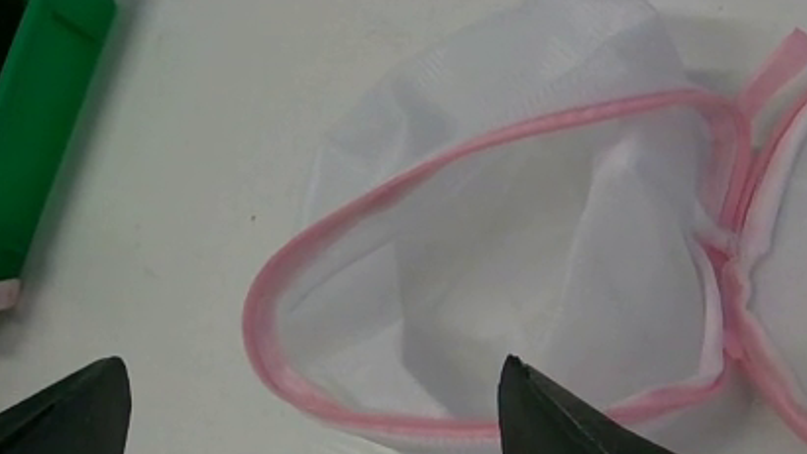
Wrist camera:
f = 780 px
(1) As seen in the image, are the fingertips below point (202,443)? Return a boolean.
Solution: False.
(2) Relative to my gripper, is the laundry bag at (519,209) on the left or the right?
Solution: I'd say right.
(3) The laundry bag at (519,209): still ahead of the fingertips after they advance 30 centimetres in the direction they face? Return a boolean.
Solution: false
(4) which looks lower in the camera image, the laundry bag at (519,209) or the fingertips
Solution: The fingertips are lower in the camera image.
